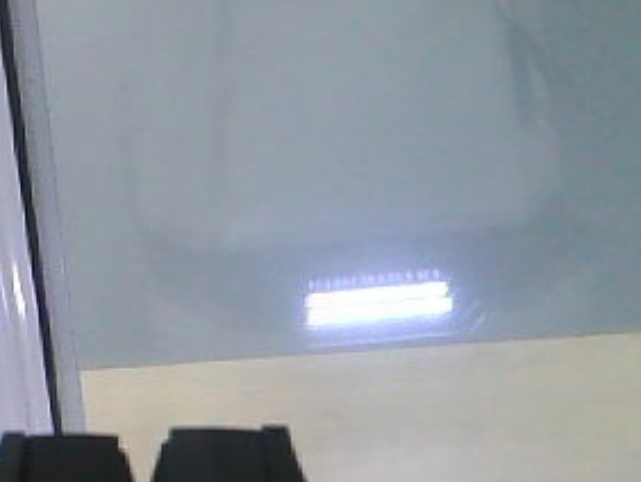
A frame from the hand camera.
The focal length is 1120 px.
Say the depth of pixel <3, 262>.
=> 0.563 metres.
How far into the scene is pixel <37, 155>, counting from the camera?
=> 0.547 metres.
Checking: how far is pixel <5, 96> from my camera right now?
=> 0.507 metres.
Tell me the distance from the viewpoint to pixel <57, 196>.
=> 0.563 metres.
Could you tell me how far apart pixel <30, 19> and pixel <57, 196> really are?
=> 0.099 metres.
depth of pixel <360, 44>
=> 0.549 metres.
Which is closer to where the photo was taken from, pixel <62, 319> or pixel <30, 19>?
=> Pixel <30, 19>.
